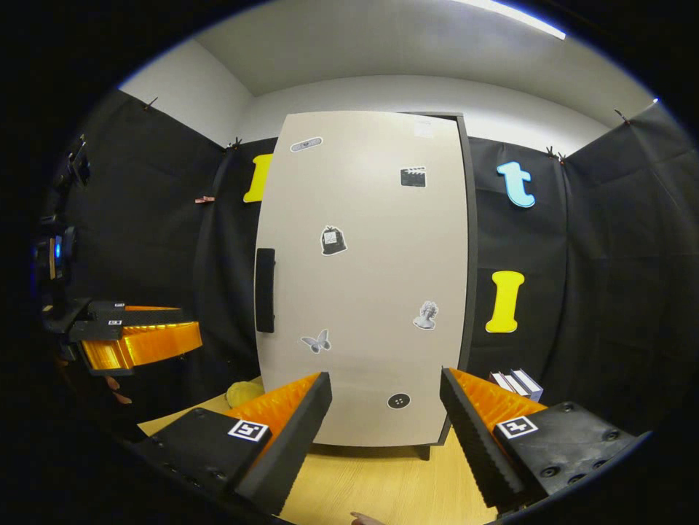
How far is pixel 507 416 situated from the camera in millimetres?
63

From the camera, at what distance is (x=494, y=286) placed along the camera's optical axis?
804 mm

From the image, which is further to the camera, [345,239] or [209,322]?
[209,322]

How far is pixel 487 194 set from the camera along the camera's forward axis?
83.1cm

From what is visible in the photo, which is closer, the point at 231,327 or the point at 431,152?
the point at 431,152

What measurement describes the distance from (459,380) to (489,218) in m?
0.925

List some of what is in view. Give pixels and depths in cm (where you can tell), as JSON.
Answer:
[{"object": "dark handle", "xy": [265, 289]}, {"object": "wooden worktop", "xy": [379, 480]}, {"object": "cabinet", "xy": [361, 277], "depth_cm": 35.5}]

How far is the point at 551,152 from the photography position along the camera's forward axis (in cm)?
73.6

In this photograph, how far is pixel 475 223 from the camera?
325 mm

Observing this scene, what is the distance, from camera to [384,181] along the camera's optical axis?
0.362 meters

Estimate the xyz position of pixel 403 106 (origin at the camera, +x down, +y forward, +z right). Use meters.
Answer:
(-0.973, 0.988, 0.257)

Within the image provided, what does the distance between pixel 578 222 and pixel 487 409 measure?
111.4 centimetres

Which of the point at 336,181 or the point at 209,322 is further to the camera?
the point at 209,322

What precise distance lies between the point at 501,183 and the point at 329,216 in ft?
2.878

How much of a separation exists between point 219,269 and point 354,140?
3.086ft

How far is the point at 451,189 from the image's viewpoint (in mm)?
339

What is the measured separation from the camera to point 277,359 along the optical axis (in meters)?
0.361

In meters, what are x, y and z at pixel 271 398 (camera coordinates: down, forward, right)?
(0.082, 0.102, -0.045)
